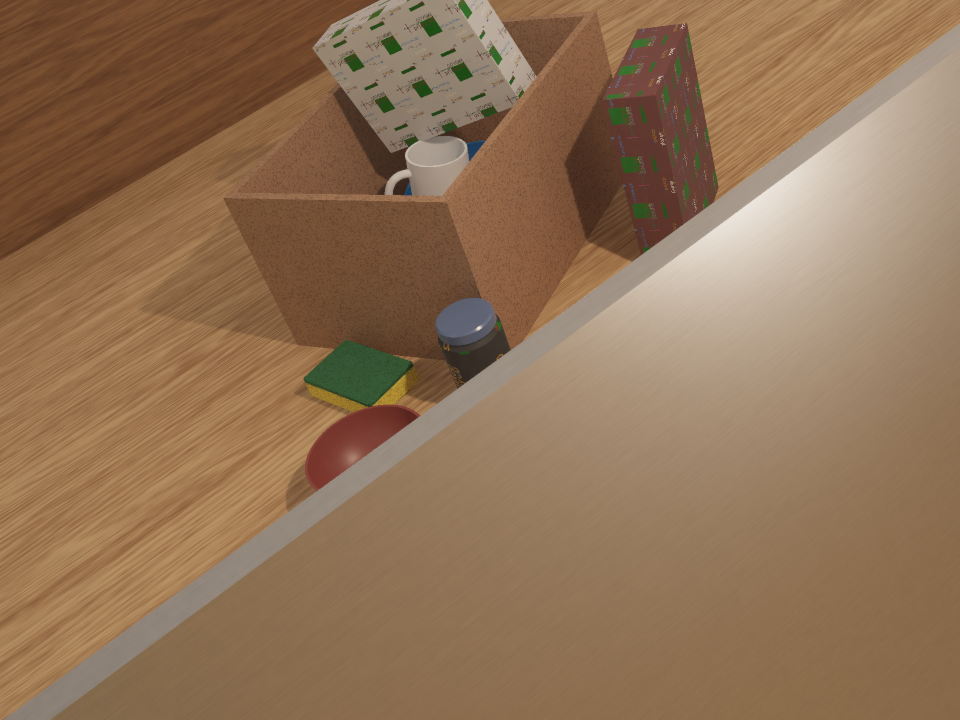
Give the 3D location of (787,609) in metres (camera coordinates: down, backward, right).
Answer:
(0.194, -0.890, 0.240)

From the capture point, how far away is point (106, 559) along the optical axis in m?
1.21

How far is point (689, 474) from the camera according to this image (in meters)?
0.75

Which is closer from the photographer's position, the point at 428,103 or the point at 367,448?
the point at 367,448

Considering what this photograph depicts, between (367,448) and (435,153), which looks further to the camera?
(435,153)

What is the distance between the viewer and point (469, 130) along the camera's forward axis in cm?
158.0

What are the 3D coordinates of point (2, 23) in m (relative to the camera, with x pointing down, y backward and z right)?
(-0.510, -1.729, -0.723)

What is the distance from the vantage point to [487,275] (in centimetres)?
121.2

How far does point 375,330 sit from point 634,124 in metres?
0.38

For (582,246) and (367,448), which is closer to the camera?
(367,448)

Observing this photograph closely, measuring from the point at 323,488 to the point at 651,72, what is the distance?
2.508 ft

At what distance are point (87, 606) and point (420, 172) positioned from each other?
0.61 metres

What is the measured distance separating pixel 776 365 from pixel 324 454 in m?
0.56

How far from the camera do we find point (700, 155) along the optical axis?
1.33 meters

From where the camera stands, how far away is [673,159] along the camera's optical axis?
48.52 inches

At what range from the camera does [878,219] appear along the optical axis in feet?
2.51

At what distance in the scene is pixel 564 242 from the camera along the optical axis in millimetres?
1357
